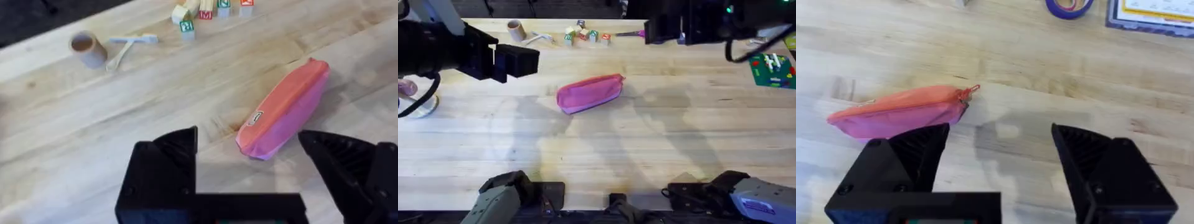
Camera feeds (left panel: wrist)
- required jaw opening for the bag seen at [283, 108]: 3 in
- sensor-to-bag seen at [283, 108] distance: 15 in
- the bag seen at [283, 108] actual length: 9 in
